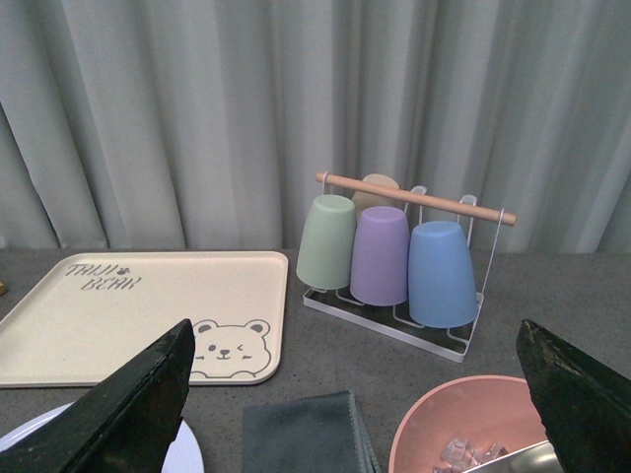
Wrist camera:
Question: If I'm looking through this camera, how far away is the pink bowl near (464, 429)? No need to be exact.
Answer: 0.34 metres.

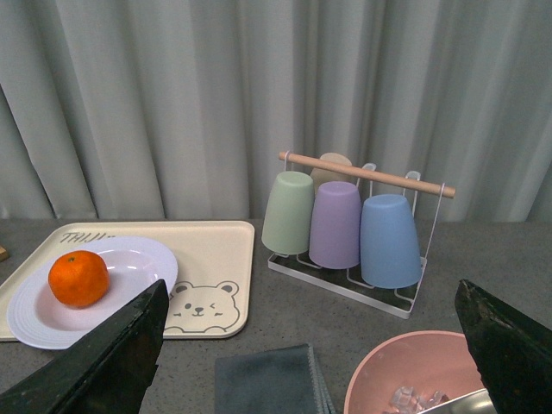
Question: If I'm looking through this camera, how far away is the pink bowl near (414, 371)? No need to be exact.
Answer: 0.34 metres.

